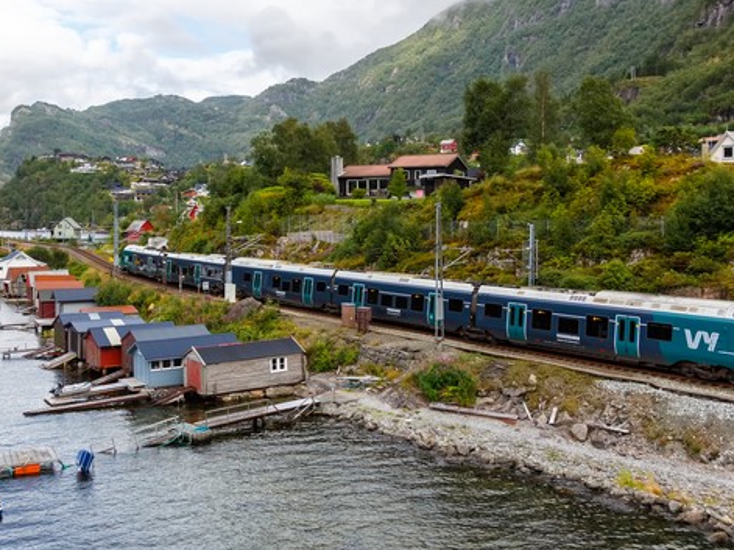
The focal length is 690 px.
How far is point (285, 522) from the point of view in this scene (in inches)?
1027

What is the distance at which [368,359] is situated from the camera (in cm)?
4395

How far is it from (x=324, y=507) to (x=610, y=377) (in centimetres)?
1540

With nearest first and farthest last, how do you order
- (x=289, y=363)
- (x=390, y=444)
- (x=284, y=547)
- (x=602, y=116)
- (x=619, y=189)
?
(x=284, y=547), (x=390, y=444), (x=289, y=363), (x=619, y=189), (x=602, y=116)

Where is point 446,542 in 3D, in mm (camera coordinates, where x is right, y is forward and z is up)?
(2591, 24642, -9072)

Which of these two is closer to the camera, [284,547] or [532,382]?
[284,547]

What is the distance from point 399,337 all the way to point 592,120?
3987 cm

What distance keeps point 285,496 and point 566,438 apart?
1295 centimetres

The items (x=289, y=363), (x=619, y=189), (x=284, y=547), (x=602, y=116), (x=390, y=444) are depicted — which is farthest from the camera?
(x=602, y=116)

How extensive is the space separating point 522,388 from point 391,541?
545 inches

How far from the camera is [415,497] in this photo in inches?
1104

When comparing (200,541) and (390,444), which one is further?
(390,444)

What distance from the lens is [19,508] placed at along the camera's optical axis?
26.7 m

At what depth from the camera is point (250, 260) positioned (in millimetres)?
59833

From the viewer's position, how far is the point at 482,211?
211ft

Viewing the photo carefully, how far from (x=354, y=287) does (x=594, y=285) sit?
15409 millimetres

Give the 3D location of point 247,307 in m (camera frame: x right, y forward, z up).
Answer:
(-9.63, 54.58, -2.60)

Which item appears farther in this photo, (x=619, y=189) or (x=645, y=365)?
(x=619, y=189)

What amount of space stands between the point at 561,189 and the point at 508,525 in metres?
40.3

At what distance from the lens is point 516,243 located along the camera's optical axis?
182 ft

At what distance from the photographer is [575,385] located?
115 feet

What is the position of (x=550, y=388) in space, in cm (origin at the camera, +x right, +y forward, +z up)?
(878, 3538, -546)

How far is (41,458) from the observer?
30.4 metres
